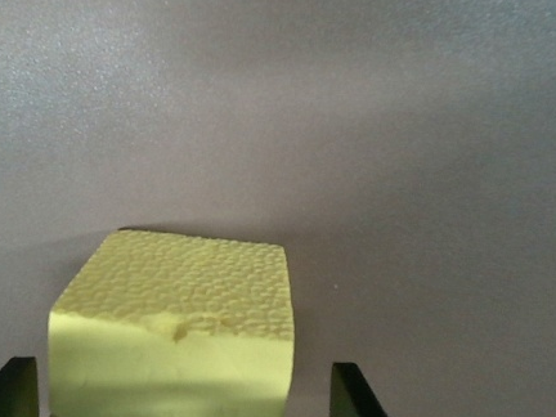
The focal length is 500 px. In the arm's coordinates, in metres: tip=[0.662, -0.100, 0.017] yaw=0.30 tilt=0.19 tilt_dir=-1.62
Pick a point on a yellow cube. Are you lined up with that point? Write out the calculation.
Yellow cube: at (174, 386)
Where the gripper would land: (185, 387)
Offset right in the image ≈ 0.003 m
Offset up in the image ≈ 0.028 m
Image right, in the arm's axes = (cos(yaw), sin(yaw)) = (cos(0.30), sin(0.30)) = (0.955, 0.296)
Image up, in the arm's axes = (-sin(yaw), cos(yaw)) = (-0.296, 0.955)
Move = offset right × image right + offset up × image up = 0.003 × (0.955, 0.296) + 0.028 × (-0.296, 0.955) = (-0.005, 0.028) m
Goal = tip + move = (0.662, -0.100) + (-0.005, 0.028) = (0.657, -0.072) m
Distance to move = √((-0.005)² + 0.028²) = 0.028 m
Lined up (within 0.02 m)? 0.028 ≥ 0.02, so no
